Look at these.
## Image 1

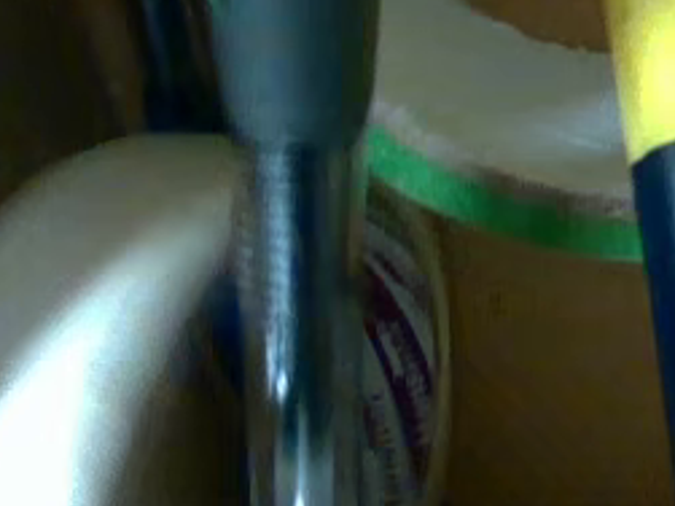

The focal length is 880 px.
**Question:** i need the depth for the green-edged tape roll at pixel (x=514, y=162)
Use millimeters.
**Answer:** Roughly 89 millimeters from the viewpoint.

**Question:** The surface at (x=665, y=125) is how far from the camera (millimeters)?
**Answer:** The depth is 67 millimeters.

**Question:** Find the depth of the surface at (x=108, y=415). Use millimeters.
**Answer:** 81 millimeters from the camera.

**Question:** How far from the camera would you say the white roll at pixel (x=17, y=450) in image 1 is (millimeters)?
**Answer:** I'd estimate 80 millimeters.

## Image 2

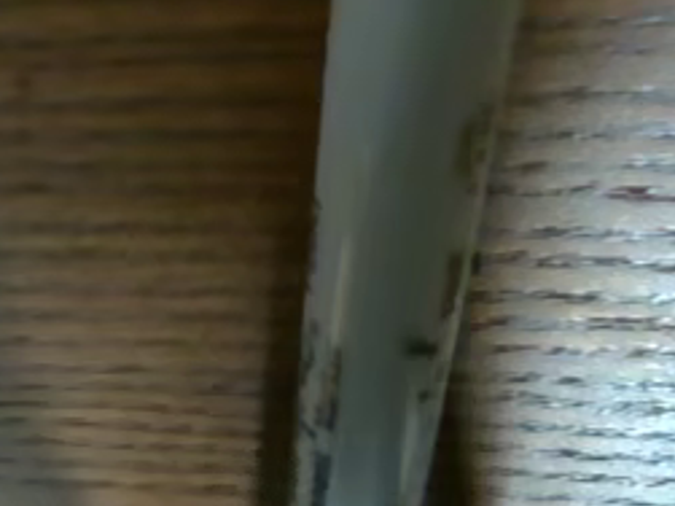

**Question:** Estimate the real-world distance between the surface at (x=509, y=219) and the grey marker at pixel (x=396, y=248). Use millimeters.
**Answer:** ~11 millimeters

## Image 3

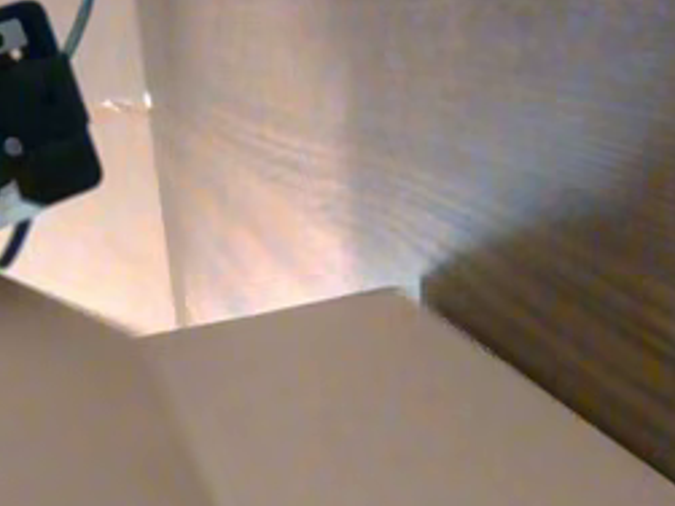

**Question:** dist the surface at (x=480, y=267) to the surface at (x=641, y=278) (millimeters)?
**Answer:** About 81 millimeters apart.

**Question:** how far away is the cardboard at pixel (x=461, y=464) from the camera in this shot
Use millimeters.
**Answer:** That's 206 millimeters.

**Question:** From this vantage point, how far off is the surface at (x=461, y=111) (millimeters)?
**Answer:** Somewhere near 282 millimeters.

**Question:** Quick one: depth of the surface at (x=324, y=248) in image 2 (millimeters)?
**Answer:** Around 65 millimeters.

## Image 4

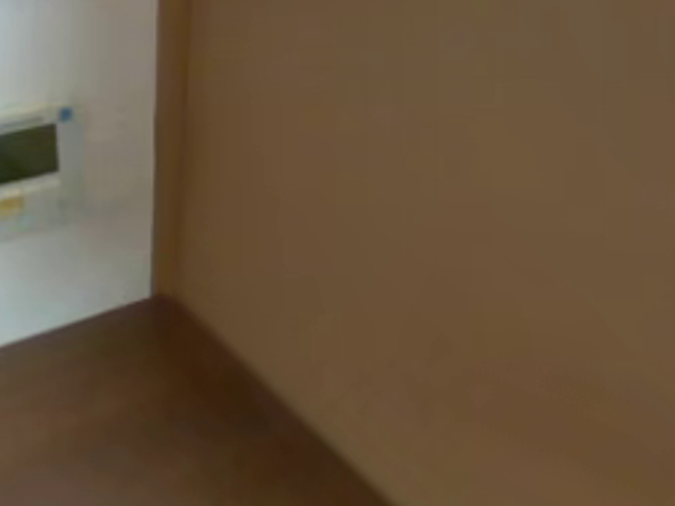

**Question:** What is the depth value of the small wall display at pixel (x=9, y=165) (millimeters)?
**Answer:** Around 803 millimeters.

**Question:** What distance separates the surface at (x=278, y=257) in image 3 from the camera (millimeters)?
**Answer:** Somewhere near 534 millimeters.

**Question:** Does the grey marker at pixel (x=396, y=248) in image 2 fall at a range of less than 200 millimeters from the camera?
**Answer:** Yep

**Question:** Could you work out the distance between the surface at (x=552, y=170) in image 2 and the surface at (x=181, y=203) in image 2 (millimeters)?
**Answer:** 29 millimeters or so.

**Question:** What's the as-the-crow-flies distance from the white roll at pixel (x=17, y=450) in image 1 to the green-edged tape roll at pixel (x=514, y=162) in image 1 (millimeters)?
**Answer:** Around 56 millimeters.

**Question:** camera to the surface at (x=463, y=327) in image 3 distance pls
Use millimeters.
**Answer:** It's about 300 millimeters away.

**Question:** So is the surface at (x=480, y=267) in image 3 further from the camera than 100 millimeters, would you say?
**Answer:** Yep

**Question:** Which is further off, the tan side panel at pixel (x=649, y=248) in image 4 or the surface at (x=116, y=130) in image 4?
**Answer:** The more distant is the surface at (x=116, y=130) in image 4.

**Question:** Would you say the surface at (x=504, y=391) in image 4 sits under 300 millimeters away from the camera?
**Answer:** Nope

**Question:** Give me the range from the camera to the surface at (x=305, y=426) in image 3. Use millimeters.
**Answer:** The depth is 221 millimeters.

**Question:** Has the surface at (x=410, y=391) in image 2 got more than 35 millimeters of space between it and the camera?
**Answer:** Yep

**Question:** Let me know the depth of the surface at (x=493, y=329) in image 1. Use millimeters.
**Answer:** Estimated at 149 millimeters.

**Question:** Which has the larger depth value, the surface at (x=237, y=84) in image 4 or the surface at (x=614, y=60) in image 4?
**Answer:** The surface at (x=237, y=84) in image 4.

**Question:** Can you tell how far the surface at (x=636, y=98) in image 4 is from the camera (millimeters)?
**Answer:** 520 millimeters from the camera.

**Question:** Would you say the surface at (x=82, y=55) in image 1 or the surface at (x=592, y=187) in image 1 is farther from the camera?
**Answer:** The surface at (x=82, y=55) in image 1 is further.

